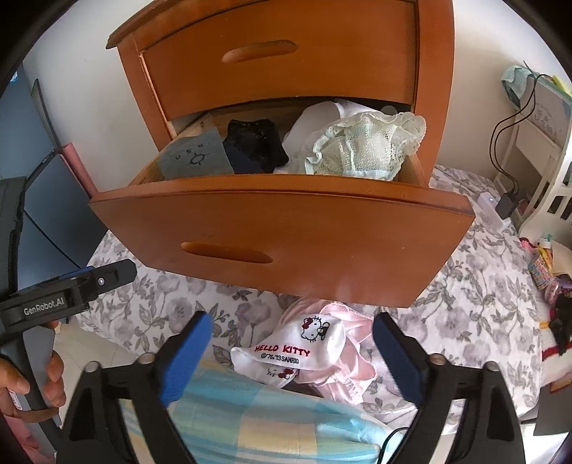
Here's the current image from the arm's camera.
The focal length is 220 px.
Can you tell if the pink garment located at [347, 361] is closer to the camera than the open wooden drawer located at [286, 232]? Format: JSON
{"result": false}
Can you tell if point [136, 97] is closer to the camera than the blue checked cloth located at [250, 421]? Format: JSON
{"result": false}
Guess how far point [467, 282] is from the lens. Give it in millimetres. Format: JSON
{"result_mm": 326}
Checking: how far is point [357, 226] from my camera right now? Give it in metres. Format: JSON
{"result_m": 0.134}
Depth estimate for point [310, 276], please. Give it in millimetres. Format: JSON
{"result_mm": 200}
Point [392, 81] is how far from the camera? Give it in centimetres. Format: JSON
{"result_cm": 18.3}
